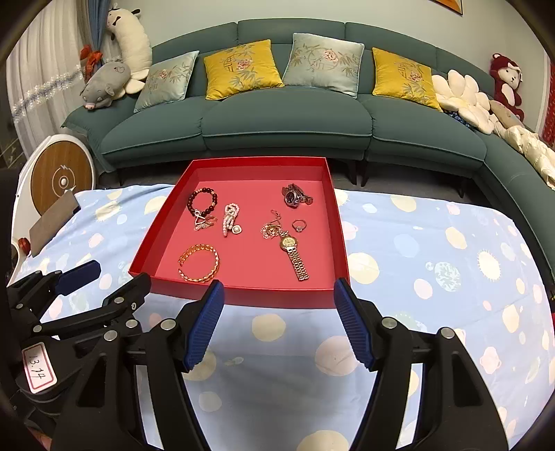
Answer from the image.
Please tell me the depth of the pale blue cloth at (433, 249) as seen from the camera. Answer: 0.255m
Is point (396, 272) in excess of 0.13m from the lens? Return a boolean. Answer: True
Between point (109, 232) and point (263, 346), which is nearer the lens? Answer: Point (263, 346)
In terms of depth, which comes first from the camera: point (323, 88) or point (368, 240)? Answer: Point (368, 240)
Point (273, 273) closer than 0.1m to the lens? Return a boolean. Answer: False
